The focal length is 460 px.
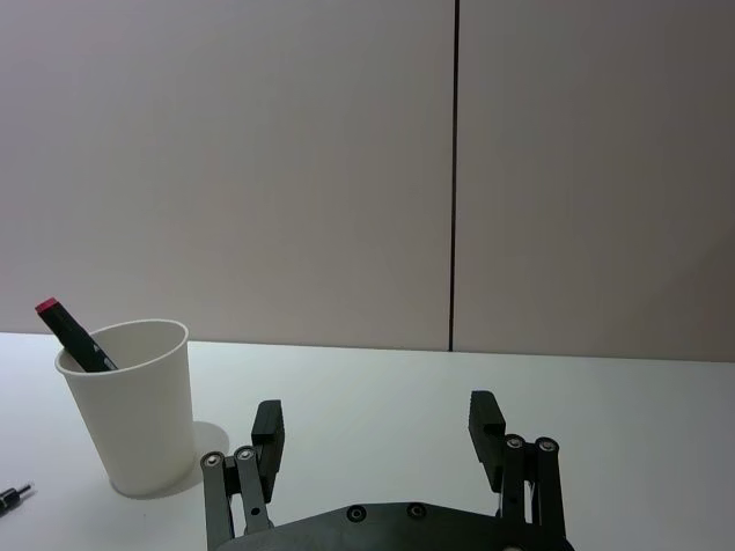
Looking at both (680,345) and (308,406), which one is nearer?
(308,406)

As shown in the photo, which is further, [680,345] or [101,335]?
[680,345]

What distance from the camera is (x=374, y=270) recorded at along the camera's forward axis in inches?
20.66

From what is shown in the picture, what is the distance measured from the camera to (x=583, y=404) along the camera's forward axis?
0.447m

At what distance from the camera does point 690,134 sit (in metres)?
0.426

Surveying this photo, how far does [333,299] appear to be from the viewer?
1.788 feet

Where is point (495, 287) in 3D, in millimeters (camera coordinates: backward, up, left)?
(-512, -14, -144)

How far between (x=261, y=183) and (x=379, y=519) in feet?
1.482

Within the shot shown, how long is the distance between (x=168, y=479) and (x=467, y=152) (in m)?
0.398

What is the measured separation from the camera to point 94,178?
524mm

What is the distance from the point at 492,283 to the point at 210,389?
32.9 centimetres

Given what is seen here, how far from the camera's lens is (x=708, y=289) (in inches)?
18.72

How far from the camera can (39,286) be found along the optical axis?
582 millimetres

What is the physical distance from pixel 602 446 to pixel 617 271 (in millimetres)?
187

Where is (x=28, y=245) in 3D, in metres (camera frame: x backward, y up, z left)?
(-0.563, 0.037, 0.424)

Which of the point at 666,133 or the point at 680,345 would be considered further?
the point at 680,345

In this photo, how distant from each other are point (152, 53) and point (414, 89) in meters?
0.275

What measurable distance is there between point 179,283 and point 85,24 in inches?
11.44

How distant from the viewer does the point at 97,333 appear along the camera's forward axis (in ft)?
1.149

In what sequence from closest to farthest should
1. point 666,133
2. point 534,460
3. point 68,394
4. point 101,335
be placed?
point 534,460, point 101,335, point 666,133, point 68,394

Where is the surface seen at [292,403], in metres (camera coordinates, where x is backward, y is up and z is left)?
(-0.460, -0.129, 0.076)

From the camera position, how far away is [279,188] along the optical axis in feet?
1.655

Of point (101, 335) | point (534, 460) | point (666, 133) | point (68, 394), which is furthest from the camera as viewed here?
point (68, 394)
